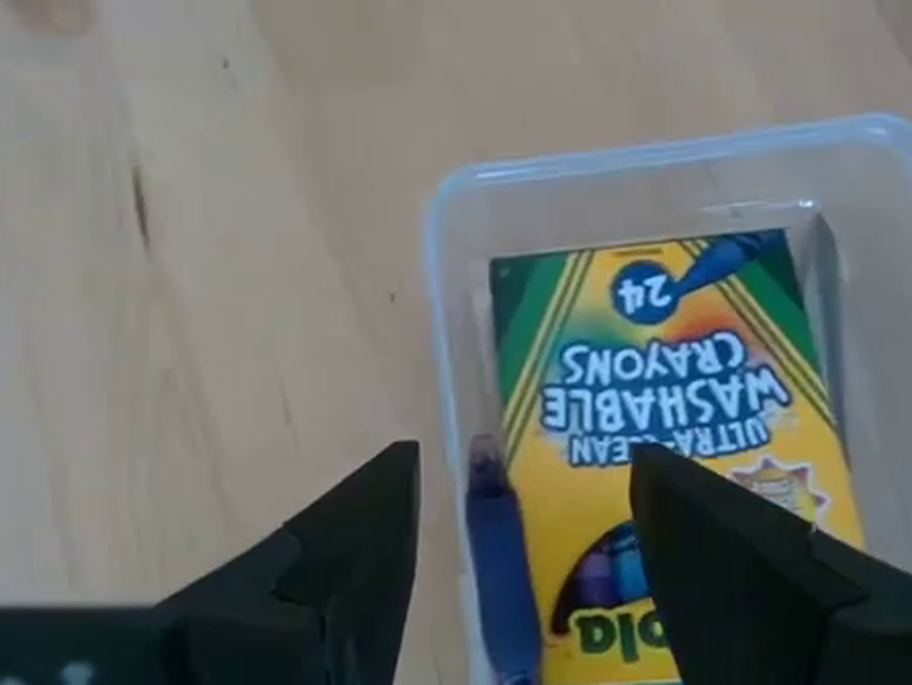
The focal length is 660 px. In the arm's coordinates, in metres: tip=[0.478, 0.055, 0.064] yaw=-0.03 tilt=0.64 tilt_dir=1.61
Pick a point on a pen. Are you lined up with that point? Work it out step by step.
Pen: pixel (506, 600)
Spot straight below the gripper: (527, 495)
Gap right in the picture: about -0.004 m
Gap up in the picture: about -0.020 m
Picture right, in the arm's axes = (cos(yaw), sin(yaw)) = (cos(-0.03), sin(-0.03)) = (1.000, -0.030)
Picture up, in the arm's axes = (-sin(yaw), cos(yaw)) = (0.030, 1.000)
Move = gap right * picture right + gap up * picture up = -0.004 * (1.000, -0.030) + (-0.020) * (0.030, 1.000) = (-0.005, -0.020) m
Target = tip + move = (0.478, 0.055) + (-0.005, -0.020) = (0.473, 0.035) m
Length of the move = sqrt((-0.005)^2 + (-0.020)^2) = 0.021 m
Lined up (within 0.02 m)? 0.021 >= 0.02, so no
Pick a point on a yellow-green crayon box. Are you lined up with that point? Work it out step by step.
Yellow-green crayon box: pixel (657, 350)
Spot straight below the gripper: (527, 495)
Gap right in the picture: about 0.028 m
Gap up in the picture: about 0.031 m
Picture right, in the arm's axes = (cos(yaw), sin(yaw)) = (cos(-0.03), sin(-0.03)) = (1.000, -0.030)
Picture up, in the arm's axes = (-sin(yaw), cos(yaw)) = (0.030, 1.000)
Move = gap right * picture right + gap up * picture up = 0.028 * (1.000, -0.030) + 0.031 * (0.030, 1.000) = (0.029, 0.030) m
Target = tip + move = (0.478, 0.055) + (0.029, 0.030) = (0.507, 0.085) m
Length of the move = sqrt(0.029^2 + 0.030^2) = 0.042 m
Lined up (within 0.02 m)? 0.042 >= 0.02, so no
